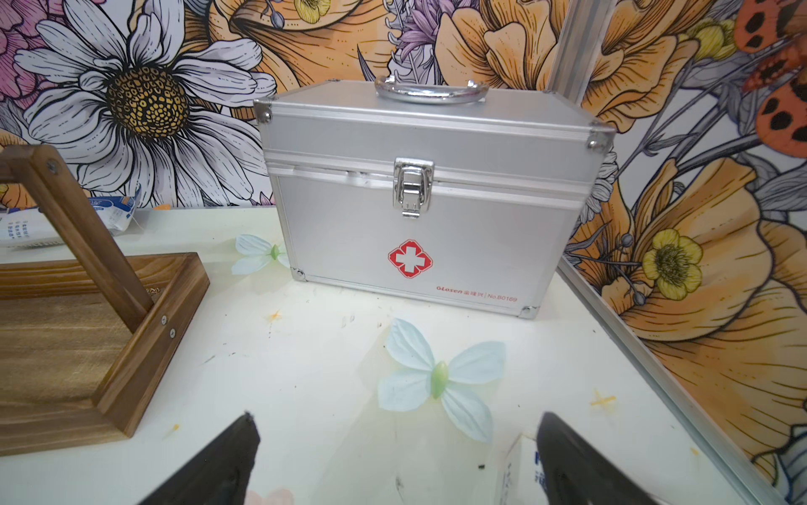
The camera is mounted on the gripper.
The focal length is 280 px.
In camera coordinates, the silver first-aid case has a depth of 22.6cm.
Taking its longest dimension, the silver first-aid case measures about 25.0cm.
